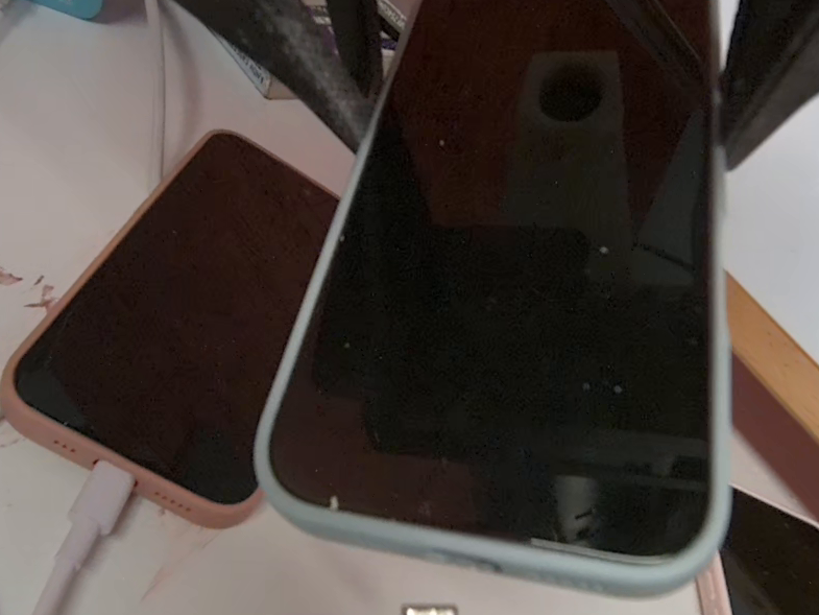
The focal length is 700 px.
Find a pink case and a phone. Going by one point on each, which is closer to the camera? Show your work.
Pink case: pixel (206, 513), depth: about 18.6 cm
Phone: pixel (498, 408), depth: about 10.7 cm
Depths: 10.7 < 18.6
Answer: phone
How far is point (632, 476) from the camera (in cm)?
9.9
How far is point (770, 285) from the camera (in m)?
0.304
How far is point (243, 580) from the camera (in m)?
0.185
